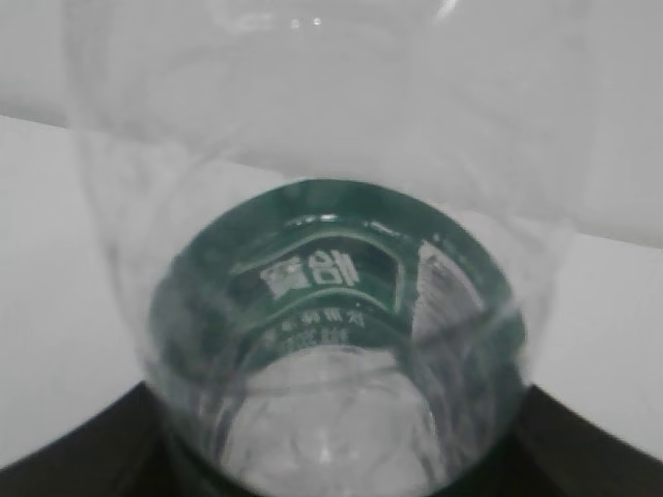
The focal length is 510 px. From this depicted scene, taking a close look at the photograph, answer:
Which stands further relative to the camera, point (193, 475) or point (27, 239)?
point (27, 239)

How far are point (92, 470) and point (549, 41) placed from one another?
1.174 feet

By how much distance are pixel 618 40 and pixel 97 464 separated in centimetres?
36.9

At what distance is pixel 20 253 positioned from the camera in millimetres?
312

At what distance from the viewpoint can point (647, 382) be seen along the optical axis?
0.25 meters

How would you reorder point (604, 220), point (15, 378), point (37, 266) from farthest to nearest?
point (604, 220) → point (37, 266) → point (15, 378)

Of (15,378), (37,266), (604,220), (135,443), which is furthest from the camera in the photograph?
(604,220)

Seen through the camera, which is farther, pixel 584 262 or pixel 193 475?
pixel 584 262

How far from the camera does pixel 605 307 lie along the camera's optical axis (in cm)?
29.8

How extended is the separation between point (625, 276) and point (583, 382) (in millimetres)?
107

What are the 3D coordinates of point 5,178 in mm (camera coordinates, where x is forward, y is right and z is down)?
(387, -248, -39)

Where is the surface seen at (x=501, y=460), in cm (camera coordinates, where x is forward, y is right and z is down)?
(7.5, 2.5, 3.4)

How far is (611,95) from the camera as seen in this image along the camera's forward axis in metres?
0.34

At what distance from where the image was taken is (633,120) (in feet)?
1.14

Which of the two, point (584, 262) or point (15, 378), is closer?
point (15, 378)

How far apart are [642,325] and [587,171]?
0.13m

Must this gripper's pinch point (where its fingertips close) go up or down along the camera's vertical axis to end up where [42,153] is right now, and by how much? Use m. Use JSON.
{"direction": "up", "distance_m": 0.089}

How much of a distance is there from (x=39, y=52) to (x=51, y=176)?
0.507ft

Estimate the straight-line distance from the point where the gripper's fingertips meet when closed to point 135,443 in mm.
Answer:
57

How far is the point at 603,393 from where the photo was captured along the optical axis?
0.24 metres

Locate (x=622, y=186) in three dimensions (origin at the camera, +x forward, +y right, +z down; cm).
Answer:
(37.4, 21.0, -3.1)

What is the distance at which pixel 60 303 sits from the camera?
27.6 centimetres

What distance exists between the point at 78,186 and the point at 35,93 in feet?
0.60

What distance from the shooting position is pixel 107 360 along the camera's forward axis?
0.803 ft

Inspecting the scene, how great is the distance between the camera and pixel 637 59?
0.33m

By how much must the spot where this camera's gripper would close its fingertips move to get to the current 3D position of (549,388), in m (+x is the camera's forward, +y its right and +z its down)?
(0.124, 0.104, 0.051)

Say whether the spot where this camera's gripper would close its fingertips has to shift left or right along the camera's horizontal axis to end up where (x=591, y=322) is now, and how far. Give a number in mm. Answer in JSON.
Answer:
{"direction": "right", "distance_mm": 145}
